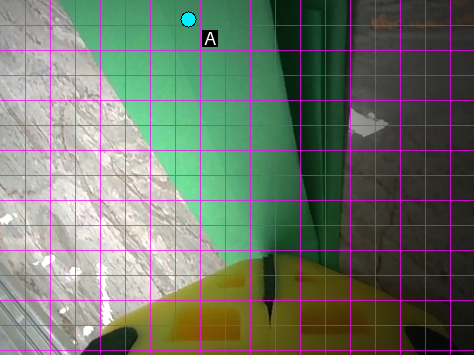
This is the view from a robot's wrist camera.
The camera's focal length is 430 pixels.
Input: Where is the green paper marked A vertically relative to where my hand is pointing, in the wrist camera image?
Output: up 5.3 centimeters
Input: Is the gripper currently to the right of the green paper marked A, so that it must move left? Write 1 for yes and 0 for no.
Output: 1
